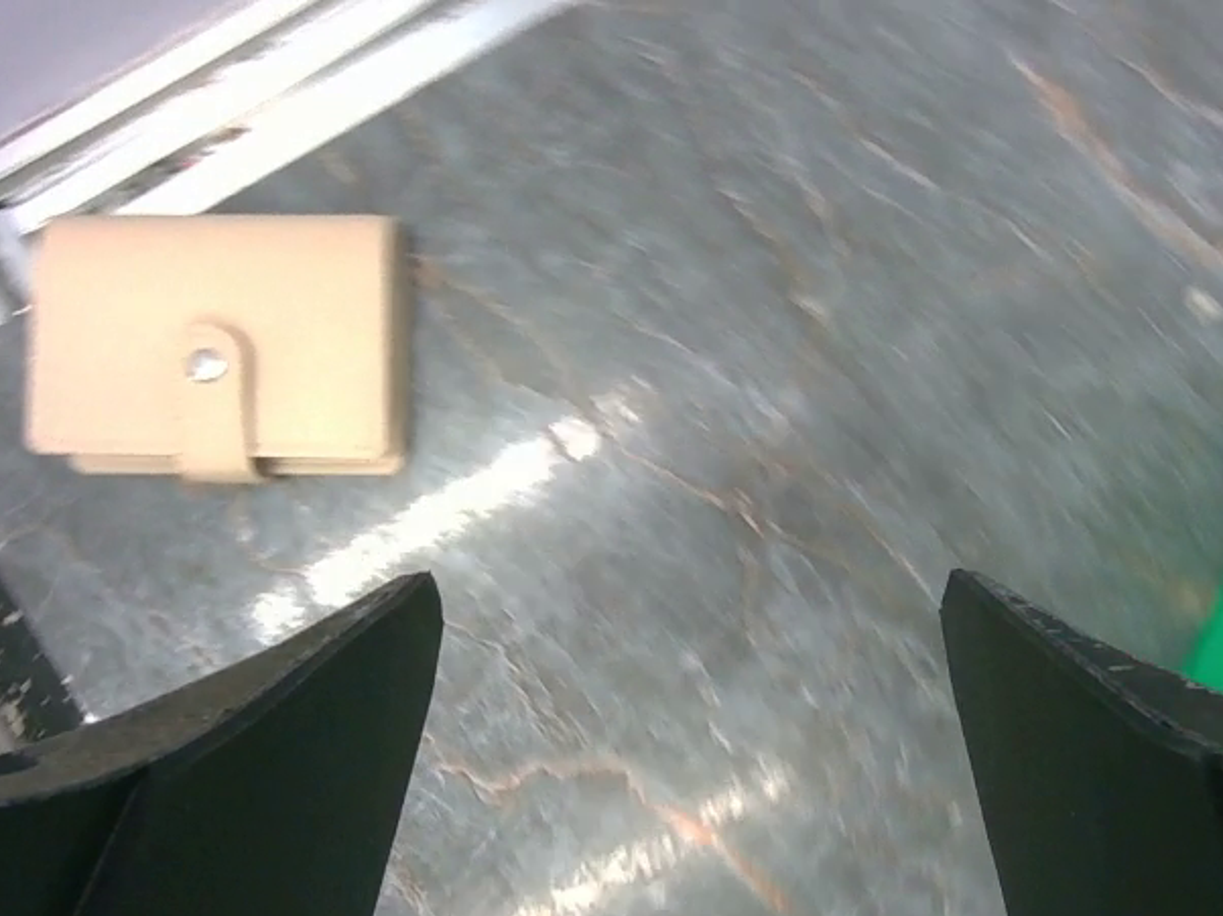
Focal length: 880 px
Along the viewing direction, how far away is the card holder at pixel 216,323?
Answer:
~25.9 centimeters
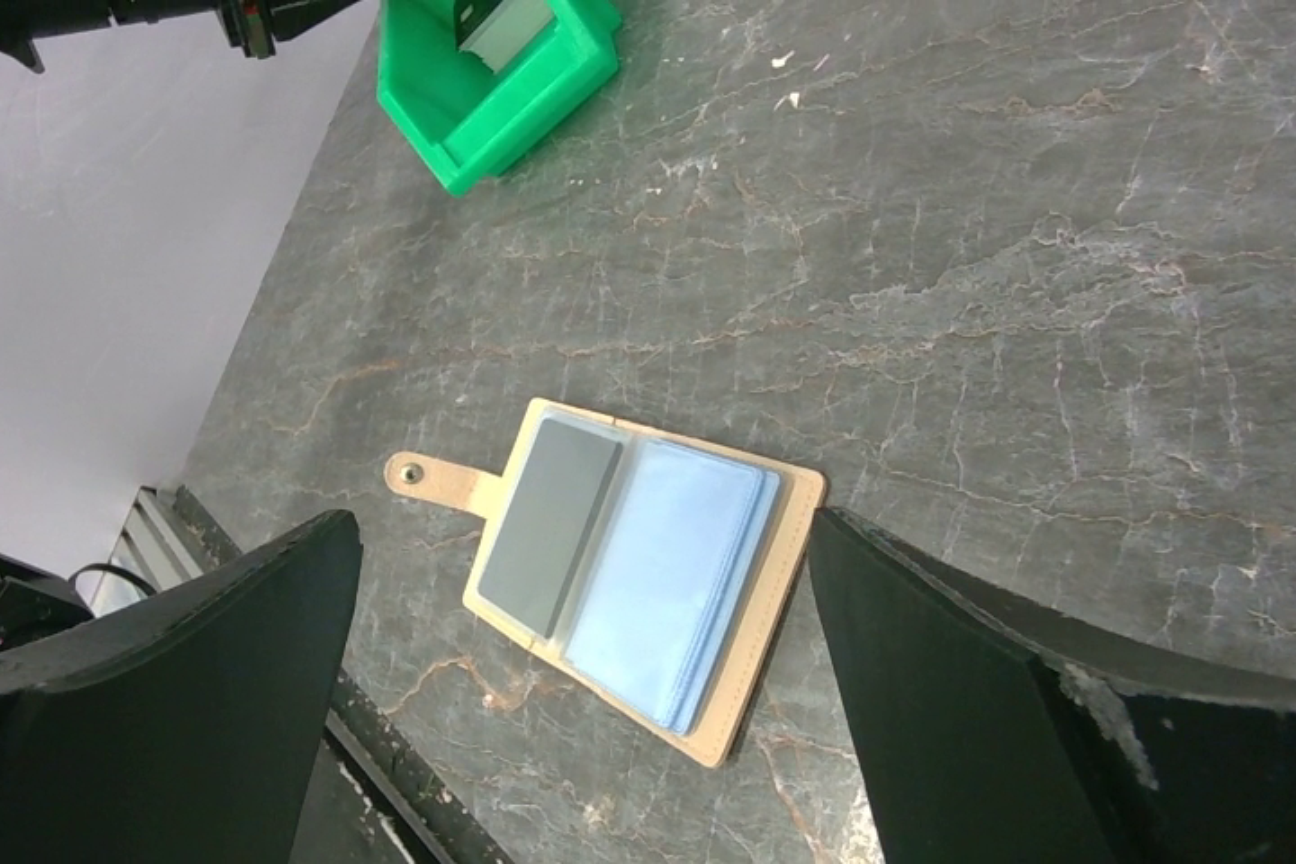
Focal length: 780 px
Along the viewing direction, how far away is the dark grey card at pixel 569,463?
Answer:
~33.7 centimeters
